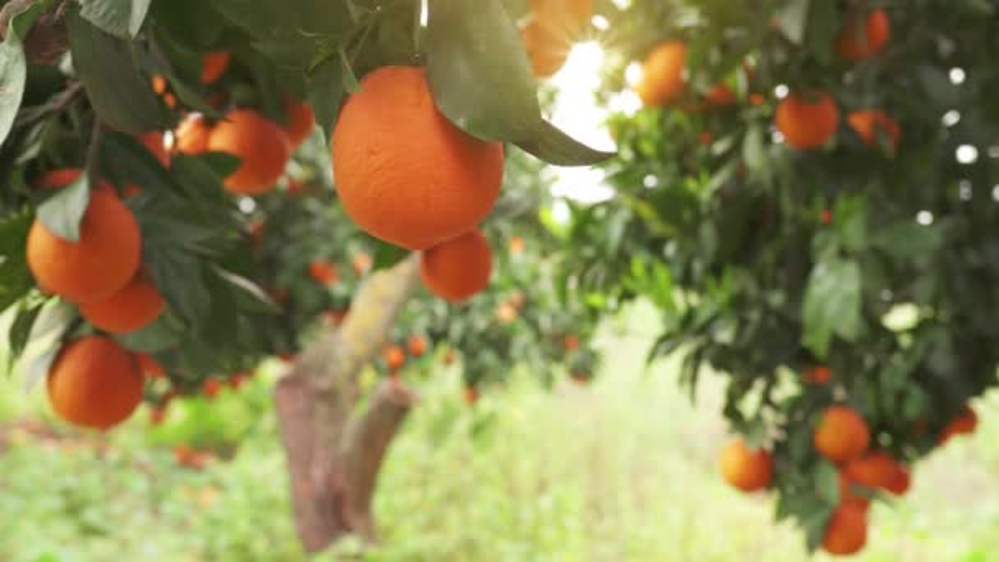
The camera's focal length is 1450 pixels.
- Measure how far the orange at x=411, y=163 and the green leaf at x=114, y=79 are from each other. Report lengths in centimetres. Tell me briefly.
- approx 20.1 cm
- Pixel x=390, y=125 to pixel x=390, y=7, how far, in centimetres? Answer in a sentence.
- It's about 6.9 cm.
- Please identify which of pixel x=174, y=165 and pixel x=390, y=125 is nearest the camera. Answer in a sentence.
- Pixel x=390, y=125 is nearer the lens.
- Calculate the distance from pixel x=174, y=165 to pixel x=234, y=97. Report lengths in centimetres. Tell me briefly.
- Close to 12.3 cm.
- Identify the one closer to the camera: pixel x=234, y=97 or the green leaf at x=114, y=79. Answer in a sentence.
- The green leaf at x=114, y=79 is the nearer one.
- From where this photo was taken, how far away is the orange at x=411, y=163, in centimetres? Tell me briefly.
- Roughly 71.6 cm.
